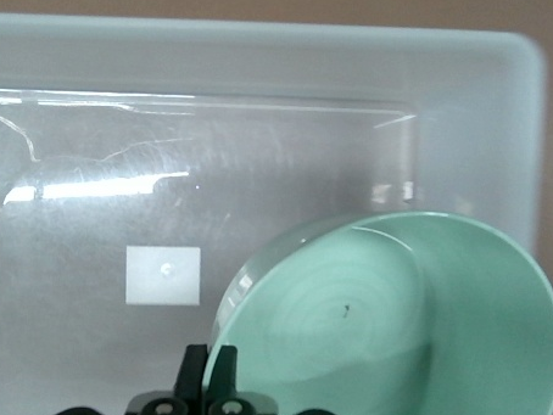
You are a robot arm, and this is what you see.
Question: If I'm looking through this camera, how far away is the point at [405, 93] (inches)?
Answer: Roughly 11.1 inches.

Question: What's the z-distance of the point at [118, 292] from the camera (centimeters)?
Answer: 27.8 centimeters from the camera.

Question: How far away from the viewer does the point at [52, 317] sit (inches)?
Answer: Maybe 10.8 inches.

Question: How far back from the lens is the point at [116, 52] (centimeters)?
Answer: The point at [116, 52] sits about 21.1 centimeters away.

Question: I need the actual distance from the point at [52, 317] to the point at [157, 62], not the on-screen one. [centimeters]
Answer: Approximately 16.4 centimeters.

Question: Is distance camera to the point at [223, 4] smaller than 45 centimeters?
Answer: yes

